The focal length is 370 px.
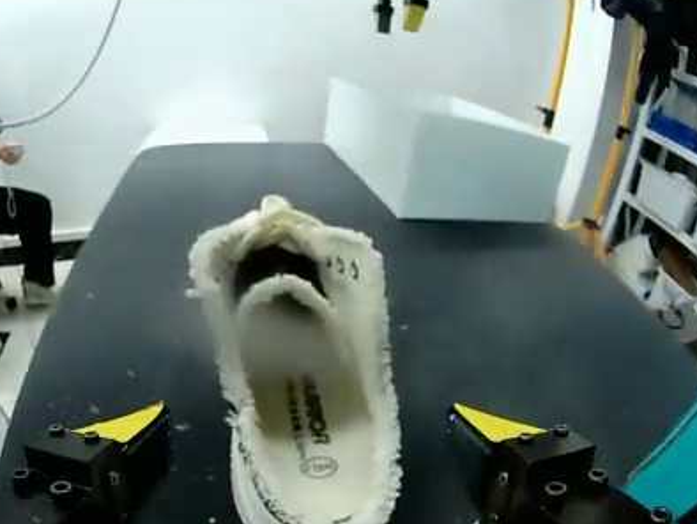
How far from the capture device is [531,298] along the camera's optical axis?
362 mm

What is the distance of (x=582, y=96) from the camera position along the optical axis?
1.712 meters

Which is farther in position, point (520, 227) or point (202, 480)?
point (520, 227)

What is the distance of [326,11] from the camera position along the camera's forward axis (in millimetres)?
1292

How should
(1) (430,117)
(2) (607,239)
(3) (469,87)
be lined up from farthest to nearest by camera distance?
(2) (607,239) → (3) (469,87) → (1) (430,117)

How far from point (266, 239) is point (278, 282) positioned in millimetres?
69

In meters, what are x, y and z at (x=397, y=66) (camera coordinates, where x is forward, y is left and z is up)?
(1.485, -0.228, 0.860)

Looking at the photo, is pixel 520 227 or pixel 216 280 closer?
pixel 216 280

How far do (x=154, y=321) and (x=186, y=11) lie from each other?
4.754 feet

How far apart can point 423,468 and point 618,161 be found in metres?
2.303

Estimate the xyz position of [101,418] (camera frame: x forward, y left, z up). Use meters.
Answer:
(0.172, 0.145, -0.092)

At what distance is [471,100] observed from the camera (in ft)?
5.348

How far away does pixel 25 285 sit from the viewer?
3.464 ft

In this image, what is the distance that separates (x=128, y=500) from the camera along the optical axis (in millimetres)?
65

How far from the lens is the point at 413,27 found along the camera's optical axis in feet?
1.318

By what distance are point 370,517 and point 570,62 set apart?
2359mm

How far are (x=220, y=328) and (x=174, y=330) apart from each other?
0.403 ft

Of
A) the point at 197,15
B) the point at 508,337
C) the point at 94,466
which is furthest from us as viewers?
the point at 197,15

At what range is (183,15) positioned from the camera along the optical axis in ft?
3.747

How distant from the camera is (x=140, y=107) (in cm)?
128.1

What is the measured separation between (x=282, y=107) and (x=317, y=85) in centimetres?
17.5

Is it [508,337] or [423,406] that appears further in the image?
[508,337]

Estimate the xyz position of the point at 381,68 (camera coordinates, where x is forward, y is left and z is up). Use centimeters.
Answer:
(147.7, -15.6, 84.3)
